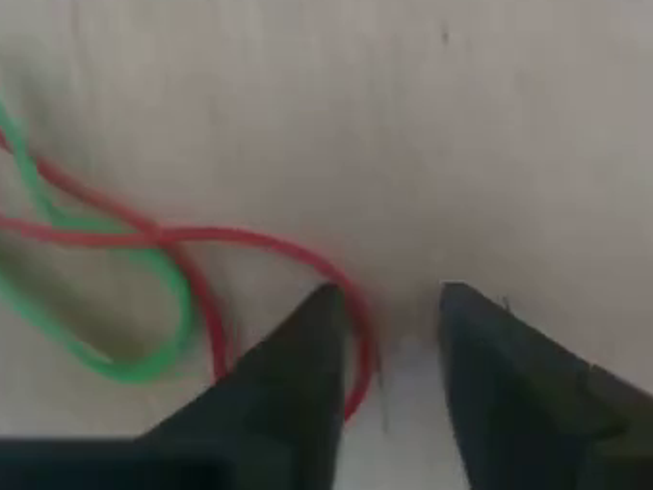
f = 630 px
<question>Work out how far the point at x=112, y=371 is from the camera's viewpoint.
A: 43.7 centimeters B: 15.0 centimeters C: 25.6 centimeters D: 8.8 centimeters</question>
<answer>D: 8.8 centimeters</answer>
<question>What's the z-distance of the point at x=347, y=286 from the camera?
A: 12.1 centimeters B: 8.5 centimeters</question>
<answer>B: 8.5 centimeters</answer>
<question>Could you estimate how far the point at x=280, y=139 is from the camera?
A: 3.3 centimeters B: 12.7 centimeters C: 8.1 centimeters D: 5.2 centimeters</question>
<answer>C: 8.1 centimeters</answer>
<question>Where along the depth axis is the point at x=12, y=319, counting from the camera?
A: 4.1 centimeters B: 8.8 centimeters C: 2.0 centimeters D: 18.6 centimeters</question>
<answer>B: 8.8 centimeters</answer>
